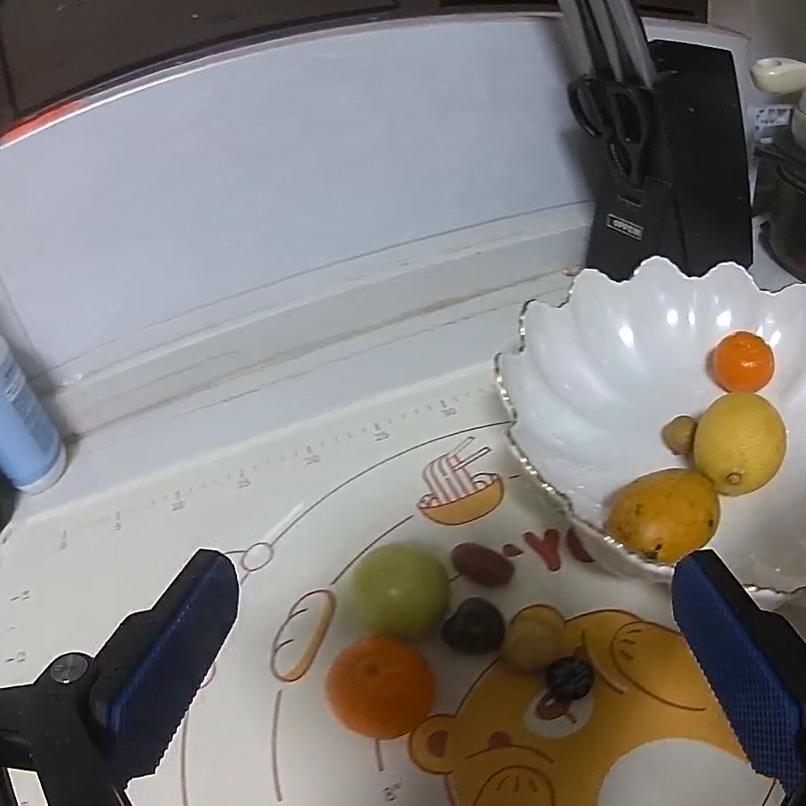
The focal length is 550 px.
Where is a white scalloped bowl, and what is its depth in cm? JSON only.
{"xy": [601, 368], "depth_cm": 37.2}
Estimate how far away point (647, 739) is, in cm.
19.8
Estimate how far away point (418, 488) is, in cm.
32.8
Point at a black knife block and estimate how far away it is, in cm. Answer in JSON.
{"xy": [690, 216], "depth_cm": 41.3}
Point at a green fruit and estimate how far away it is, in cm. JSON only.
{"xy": [399, 584], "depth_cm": 23.3}
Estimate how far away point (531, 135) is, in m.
0.445
